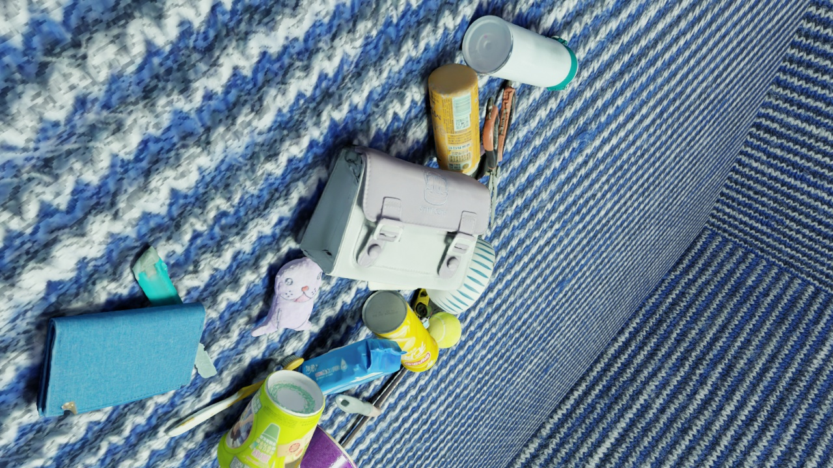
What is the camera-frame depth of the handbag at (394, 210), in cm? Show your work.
Edges: (316, 205), (474, 248)
Actual size across the view ≈ 19.3 cm
Apparent size = sqrt((474 - 316)^2 + (248 - 205)^2) = 164 px
Focal length ≈ 600 px
Distance = focal length * actual size / apparent size = 600 * 19.3 / 164 = 70.6 cm
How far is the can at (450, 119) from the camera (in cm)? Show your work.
Edges: (452, 63), (456, 171)
Actual size across the view ≈ 13.5 cm
Apparent size = sqrt((456 - 452)^2 + (171 - 63)^2) = 108 px
Distance = focal length * actual size / apparent size = 600 * 13.5 / 108 = 75.0 cm
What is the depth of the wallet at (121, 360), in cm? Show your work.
Edges: (43, 369), (196, 352)
Actual size across the view ≈ 14.3 cm
Apparent size = sqrt((196 - 43)^2 + (369 - 352)^2) = 154 px
Distance = focal length * actual size / apparent size = 600 * 14.3 / 154 = 55.7 cm
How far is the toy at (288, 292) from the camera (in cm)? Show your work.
Edges: (305, 257), (272, 332)
Actual size across the view ≈ 9.6 cm
Apparent size = sqrt((305 - 272)^2 + (332 - 257)^2) = 82 px
Distance = focal length * actual size / apparent size = 600 * 9.6 / 82 = 70.2 cm
